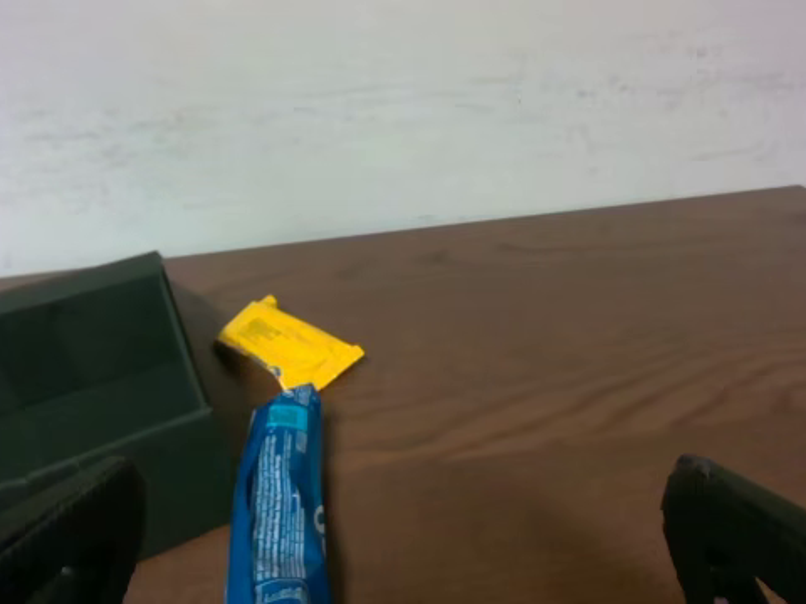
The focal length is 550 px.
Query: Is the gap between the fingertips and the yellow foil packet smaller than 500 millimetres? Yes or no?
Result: Yes
